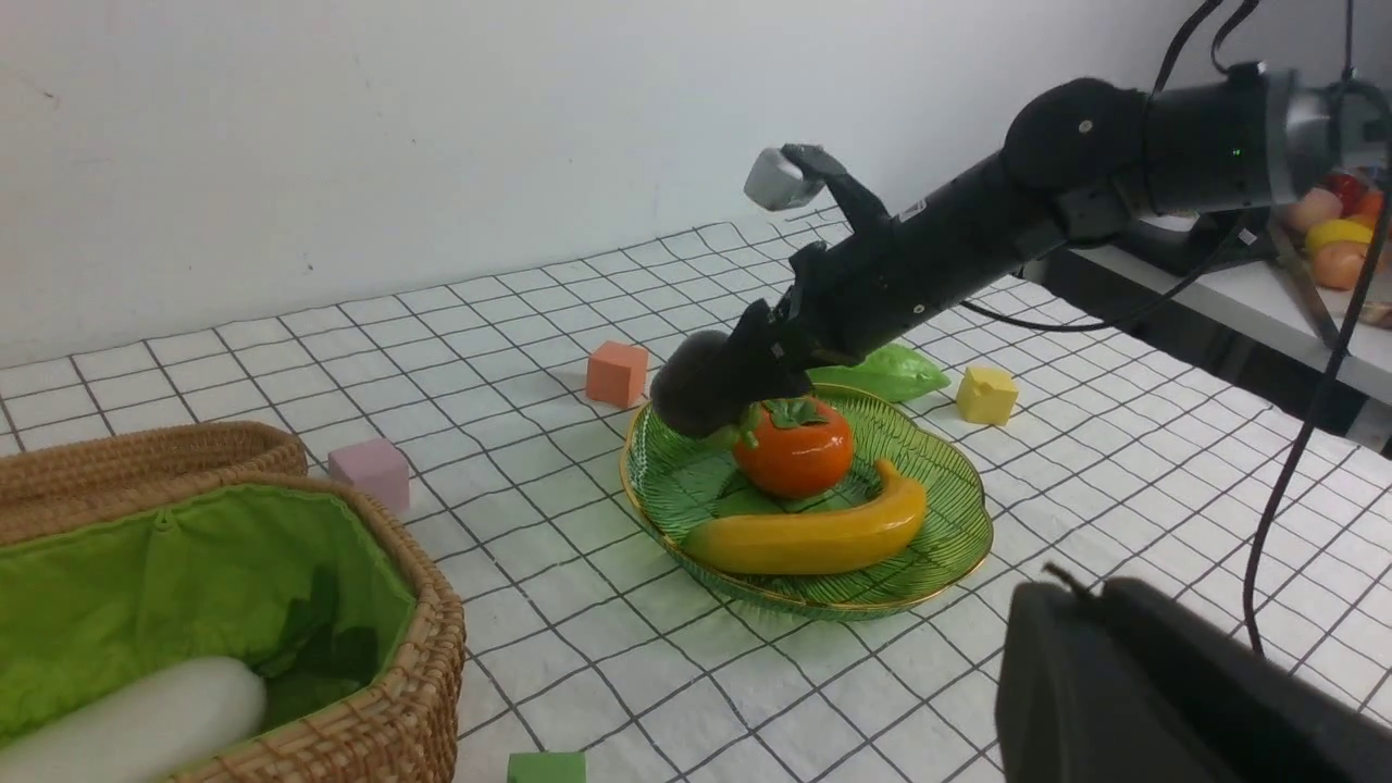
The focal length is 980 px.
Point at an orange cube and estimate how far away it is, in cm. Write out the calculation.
Position in the image: (616, 374)
Opposite edges: (608, 403), (623, 342)
Span in pixels = sqrt((623 - 608)^2 + (403 - 342)^2) = 63 px
Actual span: about 4.8 cm
Distance = focal length * actual span / span in pixels = 980 * 4.8 / 63 = 74.7 cm
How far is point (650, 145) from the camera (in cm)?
95.1
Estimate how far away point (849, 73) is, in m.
1.073
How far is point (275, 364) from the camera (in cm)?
72.8
